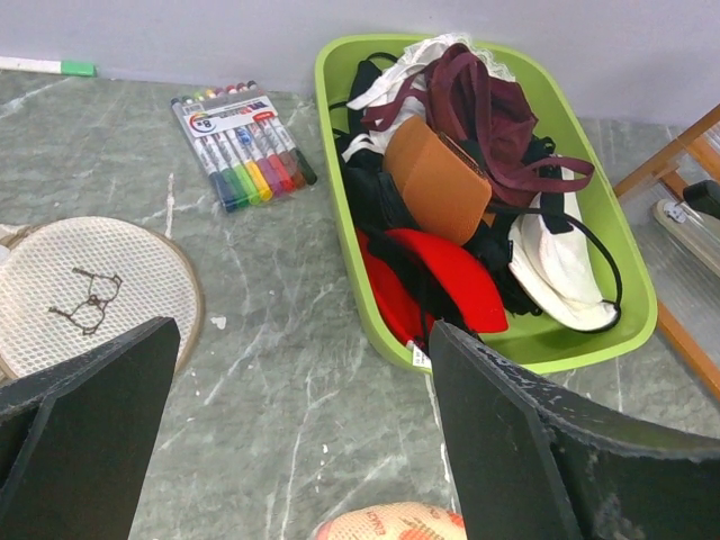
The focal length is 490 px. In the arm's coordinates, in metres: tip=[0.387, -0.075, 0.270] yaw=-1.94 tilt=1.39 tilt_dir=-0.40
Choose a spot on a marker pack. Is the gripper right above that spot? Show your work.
Marker pack: at (249, 154)
Going straight down, the gripper lands at: (244, 453)
Offset right in the image ~ -0.021 m
Offset up in the image ~ 0.277 m
Image right, in the arm's axes = (cos(yaw), sin(yaw)) = (cos(-1.94), sin(-1.94)) = (-0.361, -0.933)
Image up, in the arm's axes = (-sin(yaw), cos(yaw)) = (0.933, -0.361)
Move = offset right * image right + offset up * image up = -0.021 * (-0.361, -0.933) + 0.277 * (0.933, -0.361) = (0.266, -0.080) m
New position = tip + move = (0.387, -0.075) + (0.266, -0.080) = (0.653, -0.155) m
Distance to move = sqrt(0.266**2 + (-0.080)**2) = 0.278 m
Lined up (within 0.02 m)? 0.278 >= 0.02, so no
